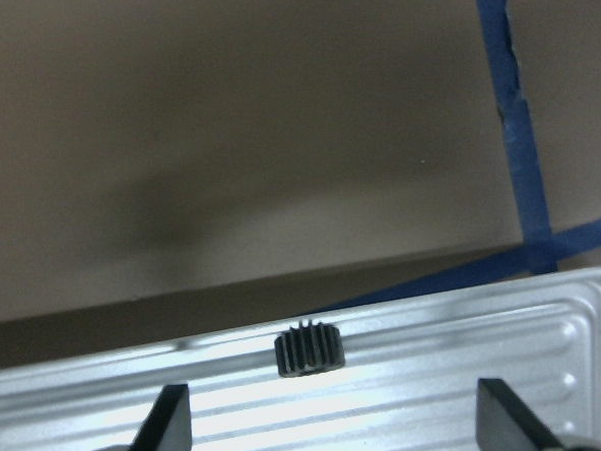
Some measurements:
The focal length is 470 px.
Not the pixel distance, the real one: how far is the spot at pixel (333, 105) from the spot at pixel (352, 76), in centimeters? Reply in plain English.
approx 1.0 centimetres
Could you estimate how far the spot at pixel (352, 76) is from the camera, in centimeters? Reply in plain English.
I'd say 14.6 centimetres.
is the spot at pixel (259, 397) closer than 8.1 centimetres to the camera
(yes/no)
no
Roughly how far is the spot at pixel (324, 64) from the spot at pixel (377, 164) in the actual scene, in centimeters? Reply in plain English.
They're about 3.5 centimetres apart.
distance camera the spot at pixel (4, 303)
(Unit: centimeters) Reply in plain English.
15.5 centimetres, roughly.
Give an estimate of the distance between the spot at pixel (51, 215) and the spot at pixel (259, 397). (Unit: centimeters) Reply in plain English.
approx 9.3 centimetres
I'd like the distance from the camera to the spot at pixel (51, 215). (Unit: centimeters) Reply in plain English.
I'd estimate 15.0 centimetres.
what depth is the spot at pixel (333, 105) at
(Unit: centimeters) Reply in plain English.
14.8 centimetres from the camera.
